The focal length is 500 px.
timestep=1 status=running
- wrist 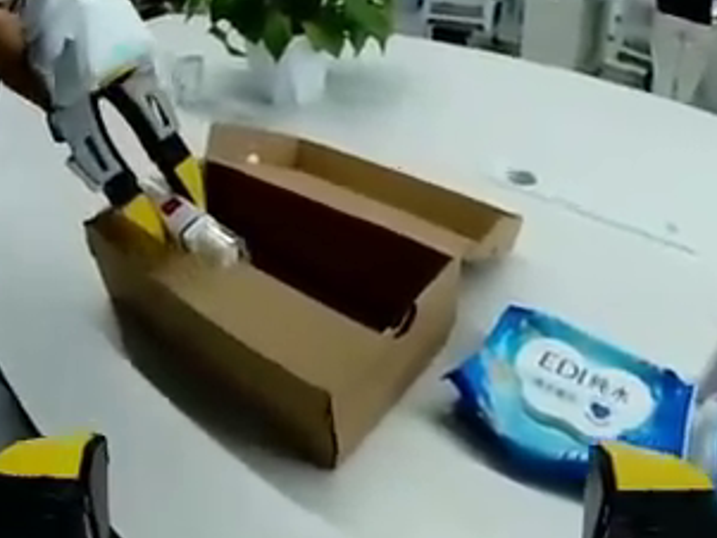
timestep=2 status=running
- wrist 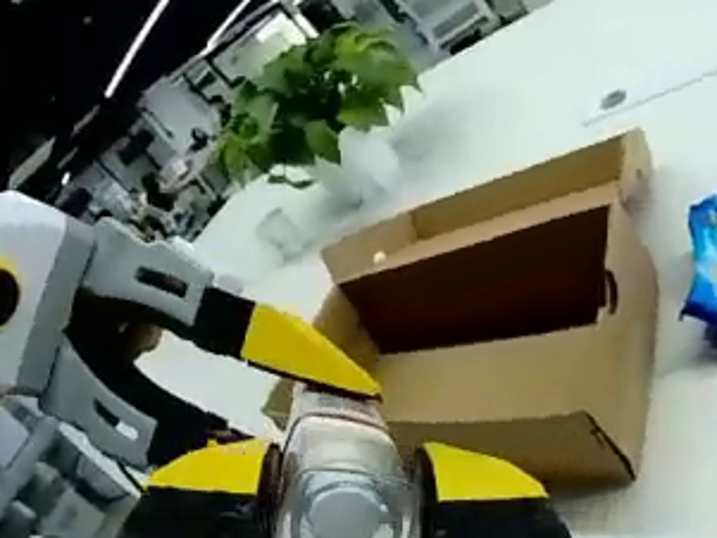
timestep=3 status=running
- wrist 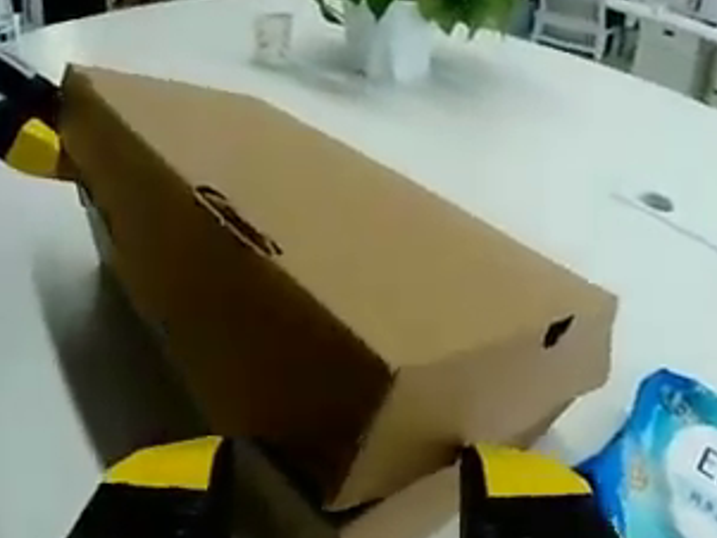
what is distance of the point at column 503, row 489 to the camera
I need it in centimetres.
About 9.0 centimetres
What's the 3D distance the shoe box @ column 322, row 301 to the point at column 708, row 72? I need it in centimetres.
About 351.4 centimetres
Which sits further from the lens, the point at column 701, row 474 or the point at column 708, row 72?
The point at column 708, row 72
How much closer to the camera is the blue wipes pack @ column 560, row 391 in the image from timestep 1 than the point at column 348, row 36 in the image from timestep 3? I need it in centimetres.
39.6 centimetres
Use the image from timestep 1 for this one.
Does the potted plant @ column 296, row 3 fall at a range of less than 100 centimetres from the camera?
Yep
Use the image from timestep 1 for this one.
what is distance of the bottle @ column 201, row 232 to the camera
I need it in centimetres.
About 32.9 centimetres
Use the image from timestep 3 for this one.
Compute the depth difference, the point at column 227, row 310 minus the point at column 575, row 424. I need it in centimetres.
About -12.7 centimetres
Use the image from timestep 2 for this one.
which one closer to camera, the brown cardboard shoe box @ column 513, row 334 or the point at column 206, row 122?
The brown cardboard shoe box @ column 513, row 334
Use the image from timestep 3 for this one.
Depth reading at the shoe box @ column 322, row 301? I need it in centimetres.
About 10.4 centimetres
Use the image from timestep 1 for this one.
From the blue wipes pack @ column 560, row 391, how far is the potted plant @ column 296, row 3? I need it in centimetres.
About 67.7 centimetres
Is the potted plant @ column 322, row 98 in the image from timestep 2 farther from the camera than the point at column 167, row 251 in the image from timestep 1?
Yep
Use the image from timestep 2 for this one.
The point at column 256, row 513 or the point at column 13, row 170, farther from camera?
The point at column 13, row 170
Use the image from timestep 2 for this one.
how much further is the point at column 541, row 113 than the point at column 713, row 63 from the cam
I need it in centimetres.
About 22.4 centimetres
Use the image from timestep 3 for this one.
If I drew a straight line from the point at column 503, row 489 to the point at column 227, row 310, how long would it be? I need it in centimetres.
About 7.8 centimetres
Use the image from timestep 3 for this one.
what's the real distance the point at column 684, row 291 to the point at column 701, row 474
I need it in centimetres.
About 21.1 centimetres
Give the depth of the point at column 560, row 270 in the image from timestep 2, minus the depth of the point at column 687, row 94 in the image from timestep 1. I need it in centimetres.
-198.5 centimetres
